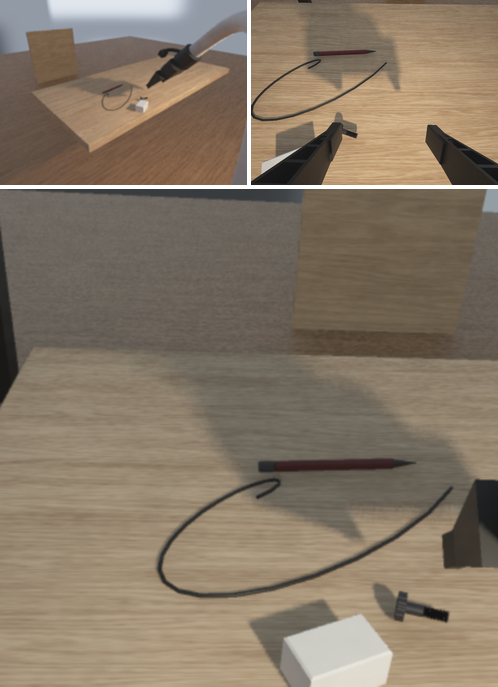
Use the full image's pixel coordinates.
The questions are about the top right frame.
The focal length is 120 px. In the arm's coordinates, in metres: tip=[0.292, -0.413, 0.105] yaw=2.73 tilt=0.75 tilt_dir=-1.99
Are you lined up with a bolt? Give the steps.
Bolt: pixel (348, 133)
Where the gripper would land if lowered vertically: (380, 142)
Error right in the picture: about -0.047 m
Error up in the picture: about 0.010 m
Picture right, in the arm's axes = (cos(yaw), sin(yaw)) = (cos(2.73), sin(2.73)) = (-0.916, 0.400)
Picture up, in the arm's axes = (-sin(yaw), cos(yaw)) = (-0.400, -0.916)
Move = error right * picture right + error up * picture up = -0.047 * (-0.916, 0.400) + 0.010 * (-0.400, -0.916) = (0.039, -0.028) m
Goal = tip + move = (0.292, -0.413) + (0.039, -0.028) = (0.331, -0.441) m
Distance to move = sqrt(0.039^2 + (-0.028)^2) = 0.048 m
Lined up (within 0.02 m)? 0.048 >= 0.02, so no
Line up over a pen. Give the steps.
Pen: pixel (342, 52)
Where the gripper would land if lowered vertically: (380, 142)
Error right in the picture: about -0.086 m
Error up in the picture: about 0.186 m
Picture right, in the arm's axes = (cos(yaw), sin(yaw)) = (cos(2.73), sin(2.73)) = (-0.916, 0.400)
Picture up, in the arm's axes = (-sin(yaw), cos(yaw)) = (-0.400, -0.916)
Move = error right * picture right + error up * picture up = -0.086 * (-0.916, 0.400) + 0.186 * (-0.400, -0.916) = (0.004, -0.205) m
Goal = tip + move = (0.292, -0.413) + (0.004, -0.205) = (0.296, -0.618) m
Distance to move = sqrt(0.004^2 + (-0.205)^2) = 0.205 m
Lined up before the move (within 0.02 m)? 0.205 >= 0.02, so no
